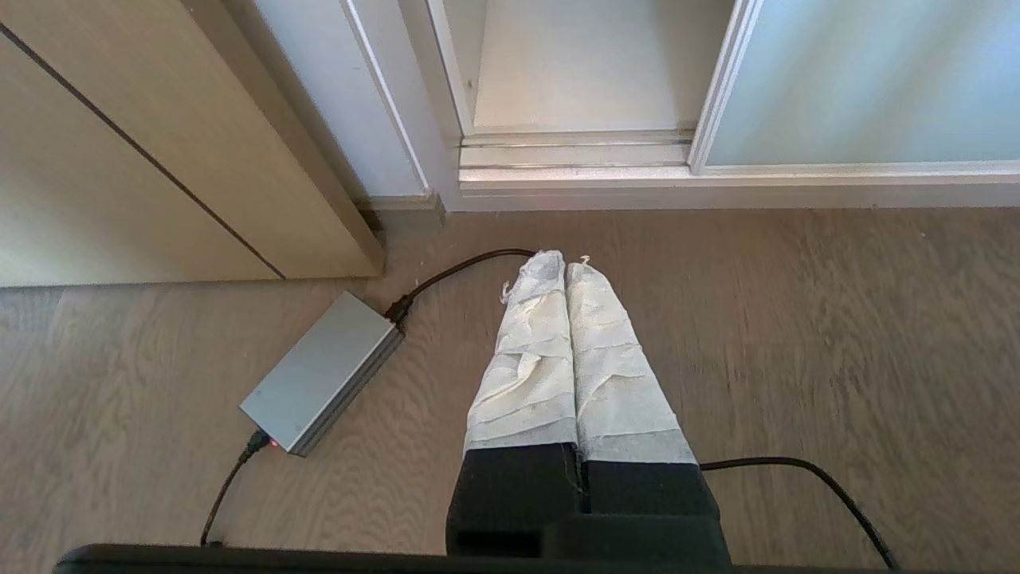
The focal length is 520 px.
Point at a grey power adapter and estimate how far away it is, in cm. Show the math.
Location: (303, 395)
Edge pixels: (268, 435), (377, 313)
Apparent size = √((377 - 268)² + (435 - 313)²) = 164 px
Actual size ≈ 20.4 cm
Distance = focal length × actual size / apparent size = 520 × 20.4 / 164 = 64.7 cm
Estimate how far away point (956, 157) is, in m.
0.716
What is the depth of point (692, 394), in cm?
70.4
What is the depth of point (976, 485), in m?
0.630
